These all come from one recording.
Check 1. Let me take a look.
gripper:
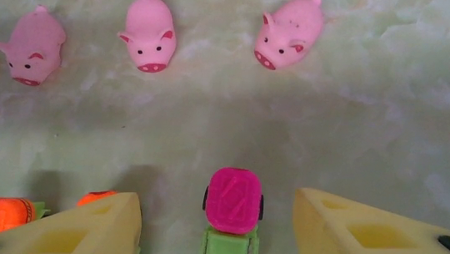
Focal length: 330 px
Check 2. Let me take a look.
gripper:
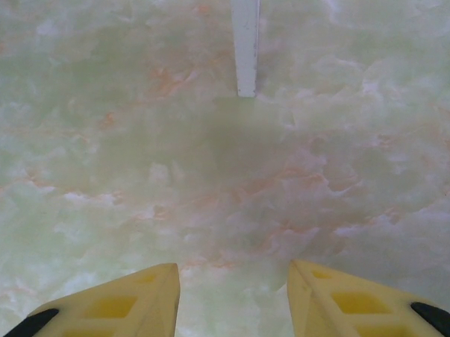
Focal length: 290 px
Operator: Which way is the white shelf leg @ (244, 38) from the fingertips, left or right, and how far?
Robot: Right 0.7 centimeters.
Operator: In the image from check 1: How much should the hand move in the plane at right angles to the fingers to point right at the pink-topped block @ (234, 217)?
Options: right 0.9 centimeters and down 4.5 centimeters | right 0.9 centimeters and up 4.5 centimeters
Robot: right 0.9 centimeters and down 4.5 centimeters
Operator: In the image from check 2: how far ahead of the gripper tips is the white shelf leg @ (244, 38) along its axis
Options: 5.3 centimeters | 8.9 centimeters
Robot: 8.9 centimeters
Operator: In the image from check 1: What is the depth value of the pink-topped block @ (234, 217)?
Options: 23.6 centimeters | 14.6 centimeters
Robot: 14.6 centimeters
